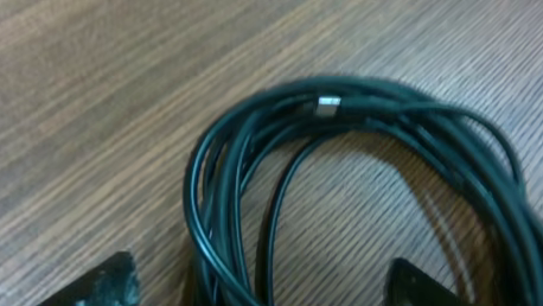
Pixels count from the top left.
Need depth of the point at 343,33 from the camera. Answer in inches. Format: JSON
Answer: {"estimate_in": 6.6}
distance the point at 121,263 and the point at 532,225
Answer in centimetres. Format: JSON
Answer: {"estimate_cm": 12.7}
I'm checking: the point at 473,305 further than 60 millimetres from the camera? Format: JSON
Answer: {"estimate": true}
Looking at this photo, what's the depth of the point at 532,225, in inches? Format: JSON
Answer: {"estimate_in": 5.0}
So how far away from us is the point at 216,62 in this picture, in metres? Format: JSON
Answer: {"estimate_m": 0.152}
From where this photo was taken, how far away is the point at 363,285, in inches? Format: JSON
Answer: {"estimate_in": 5.1}
